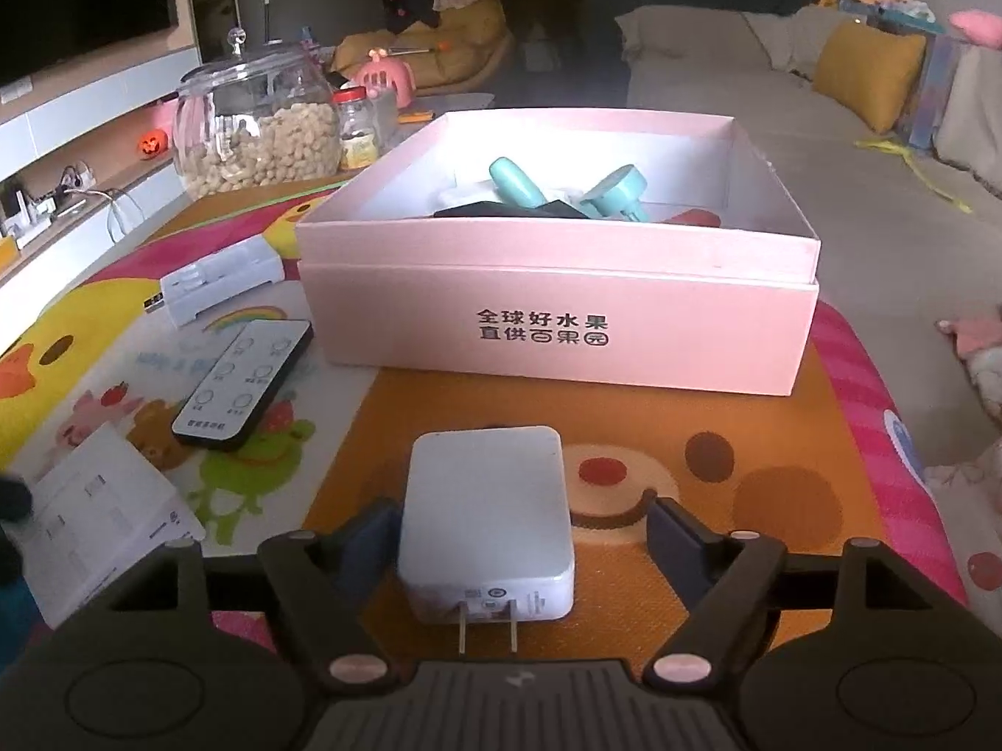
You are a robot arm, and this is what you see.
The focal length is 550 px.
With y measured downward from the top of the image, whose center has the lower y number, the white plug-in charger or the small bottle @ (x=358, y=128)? the small bottle
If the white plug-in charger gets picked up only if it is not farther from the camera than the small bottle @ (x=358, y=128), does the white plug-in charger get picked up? yes
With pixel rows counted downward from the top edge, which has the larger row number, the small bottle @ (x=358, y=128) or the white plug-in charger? the white plug-in charger
